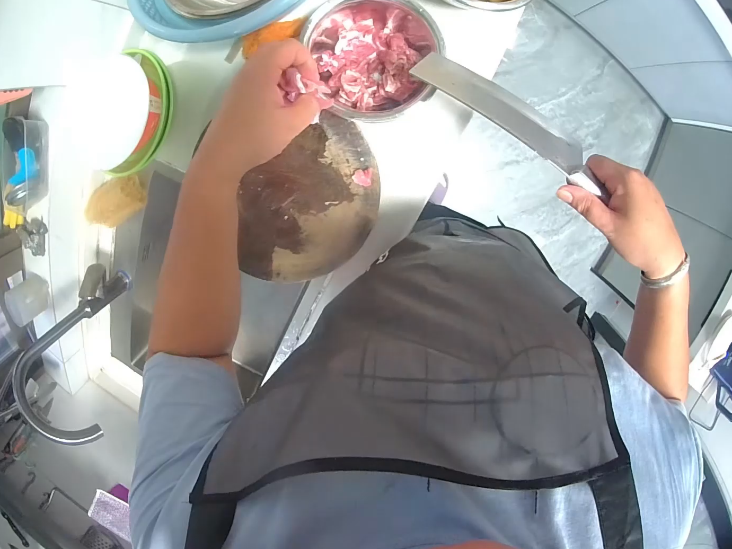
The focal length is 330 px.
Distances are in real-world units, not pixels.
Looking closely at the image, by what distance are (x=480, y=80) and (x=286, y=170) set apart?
0.286m

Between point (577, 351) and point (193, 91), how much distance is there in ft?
2.005

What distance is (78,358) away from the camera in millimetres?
615

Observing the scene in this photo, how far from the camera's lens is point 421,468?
0.135 metres

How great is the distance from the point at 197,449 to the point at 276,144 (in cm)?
25.0

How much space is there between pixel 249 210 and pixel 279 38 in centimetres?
26.3

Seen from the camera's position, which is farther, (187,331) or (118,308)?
(118,308)

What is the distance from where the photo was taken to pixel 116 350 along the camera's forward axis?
2.234 ft

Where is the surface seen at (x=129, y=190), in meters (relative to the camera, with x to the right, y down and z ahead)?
(-0.407, -0.141, 0.442)

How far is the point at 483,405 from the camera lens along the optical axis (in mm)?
179

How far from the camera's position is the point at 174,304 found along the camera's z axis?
263 mm

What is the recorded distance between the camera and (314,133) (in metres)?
0.403

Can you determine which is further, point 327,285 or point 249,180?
point 327,285

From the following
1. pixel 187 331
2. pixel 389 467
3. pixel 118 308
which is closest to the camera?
pixel 389 467

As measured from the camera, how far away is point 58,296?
1.533ft

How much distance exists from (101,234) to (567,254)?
1.711m

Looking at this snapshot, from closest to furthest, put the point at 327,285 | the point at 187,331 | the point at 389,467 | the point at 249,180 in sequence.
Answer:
the point at 389,467 → the point at 187,331 → the point at 249,180 → the point at 327,285

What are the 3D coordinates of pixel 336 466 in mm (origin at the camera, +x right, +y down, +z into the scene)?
(-12, 91, 135)

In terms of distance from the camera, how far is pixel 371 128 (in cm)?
111.8

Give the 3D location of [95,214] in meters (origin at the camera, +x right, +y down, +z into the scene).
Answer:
(-0.500, -0.104, 0.445)

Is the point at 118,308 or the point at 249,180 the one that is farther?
the point at 118,308

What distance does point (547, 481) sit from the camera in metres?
0.136

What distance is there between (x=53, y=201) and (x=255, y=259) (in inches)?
16.08
